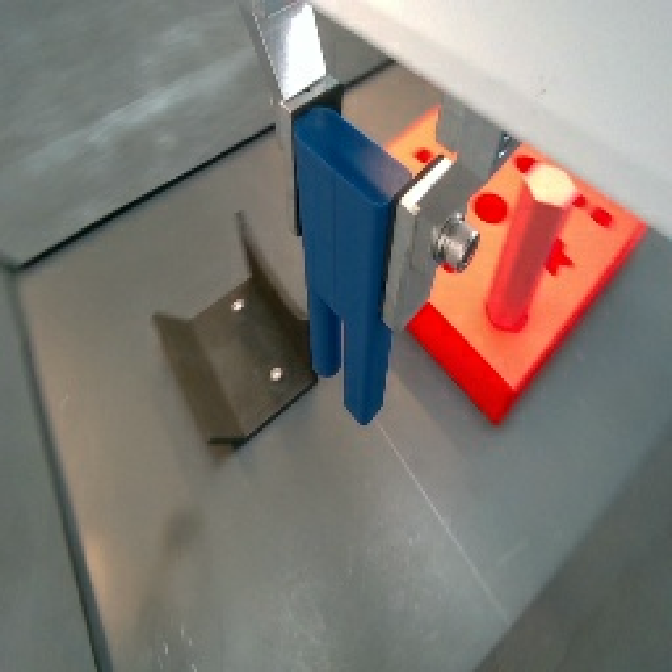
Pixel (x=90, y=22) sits 18.6 in from the camera.
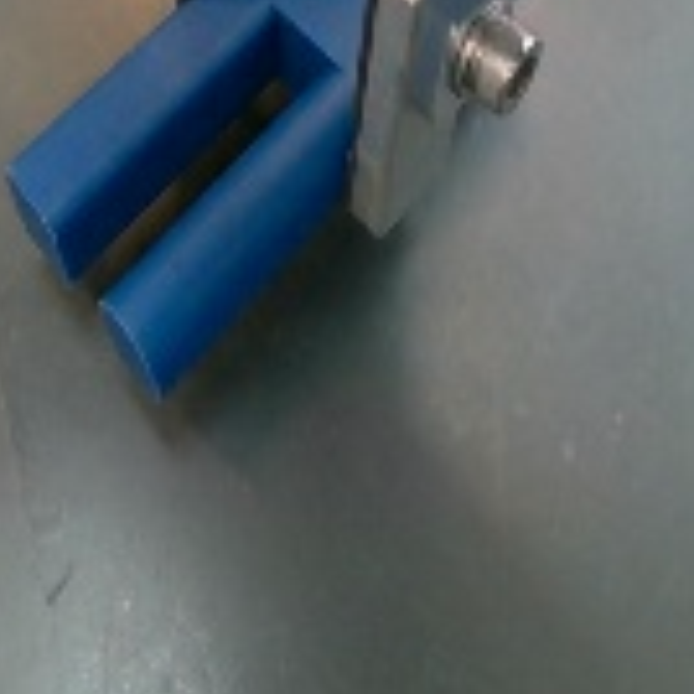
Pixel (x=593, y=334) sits 6.1 in from the camera.
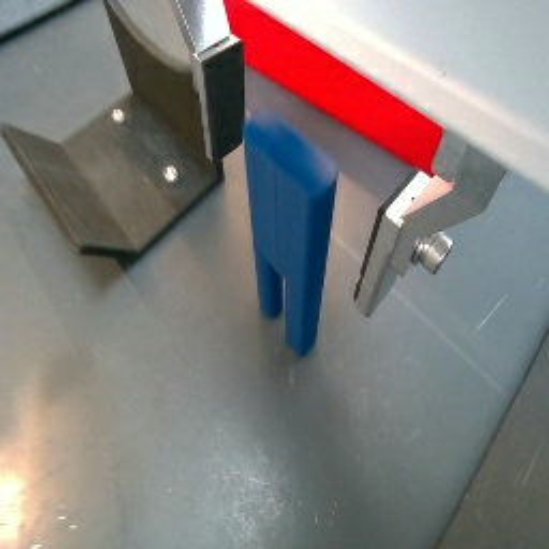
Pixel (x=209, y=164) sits 9.8 in from the camera.
